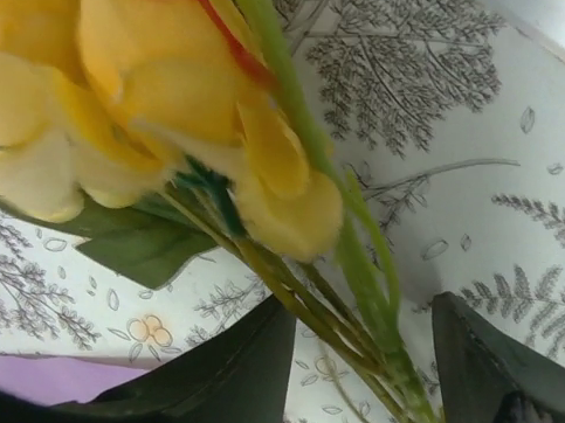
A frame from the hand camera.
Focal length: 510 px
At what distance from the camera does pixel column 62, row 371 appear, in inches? Approximately 8.6in.
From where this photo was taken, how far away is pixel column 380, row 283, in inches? About 5.7in.
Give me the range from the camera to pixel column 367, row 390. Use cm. I'd say 16.9cm.
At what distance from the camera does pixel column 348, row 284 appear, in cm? I'd estimate 14.8cm.
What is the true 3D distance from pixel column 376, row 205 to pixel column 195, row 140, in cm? 6.3cm or so.
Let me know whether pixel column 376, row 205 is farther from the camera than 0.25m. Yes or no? No
